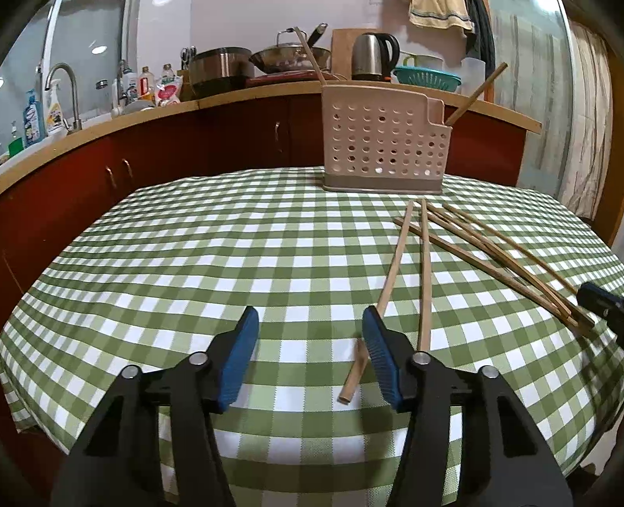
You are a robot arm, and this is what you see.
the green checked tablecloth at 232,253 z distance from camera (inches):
8.3
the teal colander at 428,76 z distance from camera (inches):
25.4
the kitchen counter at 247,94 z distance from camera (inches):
24.7
